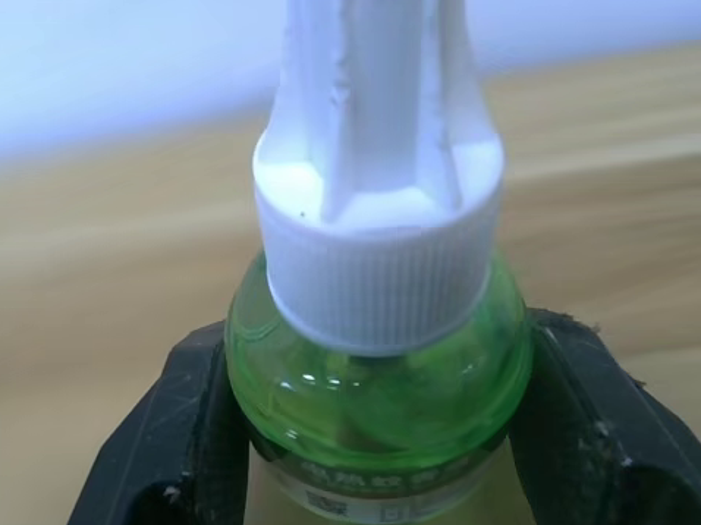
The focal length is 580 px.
What's the camera's distance to the bottle at (379, 417)? (in inches)
2.6 inches.
What's the depth to the surface at (137, 478)? (in inches)
2.3 inches.
How far is the surface at (543, 360) located from the bottle at (379, 417)? (in inches)
0.9 inches.
distance from camera to the surface at (292, 342)? (in inches)
2.7 inches.
What is the depth value of the surface at (349, 445)? (in inches)
2.7 inches.
